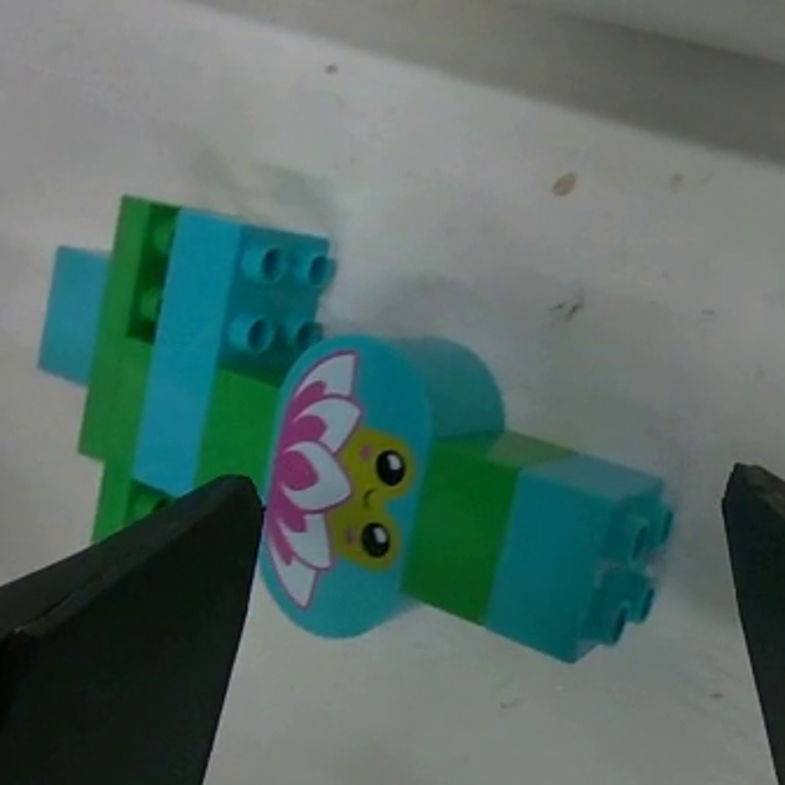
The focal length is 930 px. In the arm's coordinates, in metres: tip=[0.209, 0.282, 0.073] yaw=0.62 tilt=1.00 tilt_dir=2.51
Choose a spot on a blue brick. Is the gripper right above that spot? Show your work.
Blue brick: pixel (80, 272)
Going straight down, the gripper lands at: (545, 481)
Gap right in the image ≈ -0.122 m
Gap up in the image ≈ 0.048 m
Image right, in the arm's axes = (cos(yaw), sin(yaw)) = (cos(0.62), sin(0.62)) = (0.814, 0.581)
Image up, in the arm's axes = (-sin(yaw), cos(yaw)) = (-0.581, 0.814)
Move = gap right · image right + gap up · image up = -0.122 · (0.814, 0.581) + 0.048 · (-0.581, 0.814) = (-0.127, -0.032) m
Target = tip + move = (0.209, 0.282) + (-0.127, -0.032) = (0.082, 0.250) m
Distance to move = √((-0.127)² + (-0.032)²) = 0.131 m
Lined up (within 0.02 m)? 0.131 ≥ 0.02, so no
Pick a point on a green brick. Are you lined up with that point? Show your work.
Green brick: pixel (141, 230)
Going straight down, the gripper lands at: (545, 481)
Gap right in the image ≈ -0.100 m
Gap up in the image ≈ 0.056 m
Image right, in the arm's axes = (cos(yaw), sin(yaw)) = (cos(0.62), sin(0.62)) = (0.814, 0.581)
Image up, in the arm's axes = (-sin(yaw), cos(yaw)) = (-0.581, 0.814)
Move = gap right · image right + gap up · image up = -0.100 · (0.814, 0.581) + 0.056 · (-0.581, 0.814) = (-0.114, -0.013) m
Target = tip + move = (0.209, 0.282) + (-0.114, -0.013) = (0.095, 0.269) m
Distance to move = √((-0.114)² + (-0.013)²) = 0.115 m
Lined up (within 0.02 m)? 0.115 ≥ 0.02, so no
